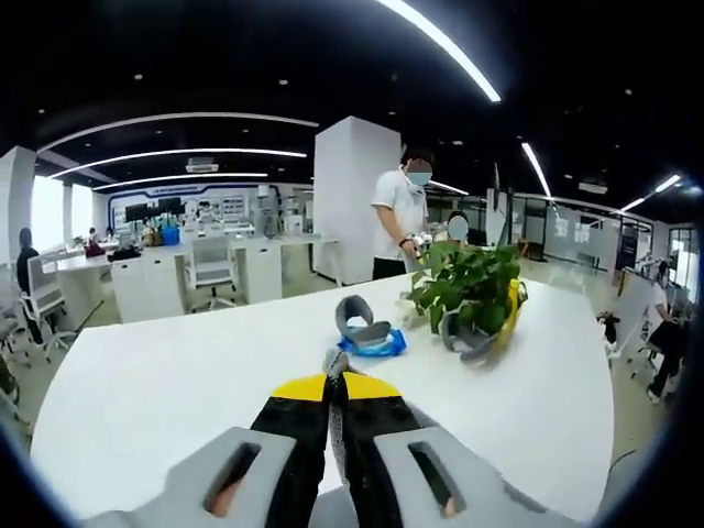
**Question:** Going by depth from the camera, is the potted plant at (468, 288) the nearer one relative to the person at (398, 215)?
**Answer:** yes

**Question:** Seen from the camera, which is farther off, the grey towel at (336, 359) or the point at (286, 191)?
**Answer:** the point at (286, 191)

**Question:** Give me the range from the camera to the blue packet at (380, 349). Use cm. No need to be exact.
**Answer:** 56 cm

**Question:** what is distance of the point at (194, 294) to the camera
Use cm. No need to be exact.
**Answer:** 262 cm

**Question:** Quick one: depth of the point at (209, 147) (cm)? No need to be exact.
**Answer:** 394 cm

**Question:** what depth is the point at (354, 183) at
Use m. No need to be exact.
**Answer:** 3.17 m

